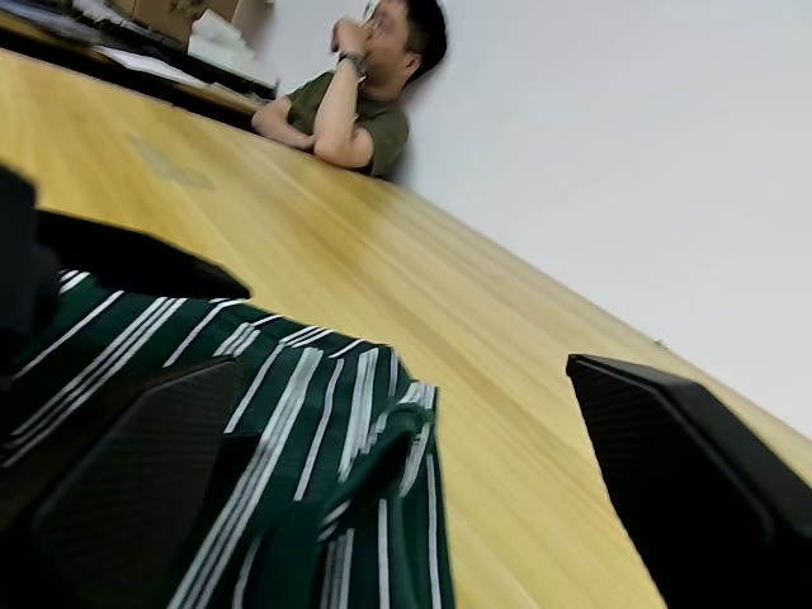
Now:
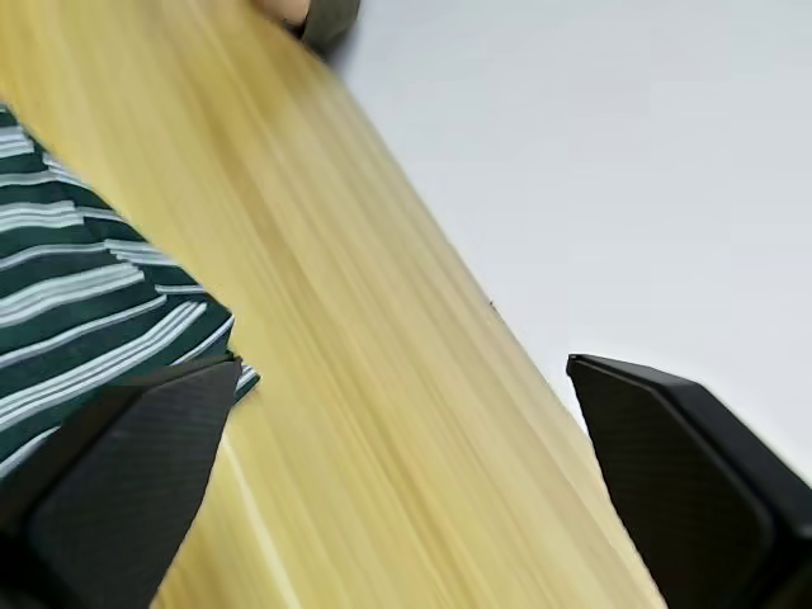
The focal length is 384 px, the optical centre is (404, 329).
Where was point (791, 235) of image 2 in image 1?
out of view
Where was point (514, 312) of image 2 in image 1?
[712, 362]
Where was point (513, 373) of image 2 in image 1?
hidden
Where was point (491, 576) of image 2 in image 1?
out of view
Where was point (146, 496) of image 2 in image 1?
on the gripper
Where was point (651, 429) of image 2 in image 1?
on the gripper
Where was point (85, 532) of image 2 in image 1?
on the gripper
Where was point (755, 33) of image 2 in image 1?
out of view
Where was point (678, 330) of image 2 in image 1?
out of view
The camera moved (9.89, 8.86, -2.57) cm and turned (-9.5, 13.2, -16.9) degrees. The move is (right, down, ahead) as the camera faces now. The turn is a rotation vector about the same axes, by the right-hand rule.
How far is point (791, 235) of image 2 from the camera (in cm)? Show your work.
Match in image 1: out of view, so can't triangulate
Depth ≈ 49.3 cm
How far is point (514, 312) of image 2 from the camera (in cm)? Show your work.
Match in image 1: (712, 362)
Lens distortion: small
Corrected for the turn = (712, 362) rotated by (9.5, -13.2, 16.9) degrees = (575, 362)
Disparity in x = 575 - 514 = 61 px
Pixels from centre = 575 - 404 = 171 px
Depth = (focal length * move right - pixels from centre * move ahead) / disparity = (384 * 9.89 - 171 * (-2.57)) / 61 = (3797.76 - (-439.47)) / 61 = 4237.23 / 61 = 69.5 cm
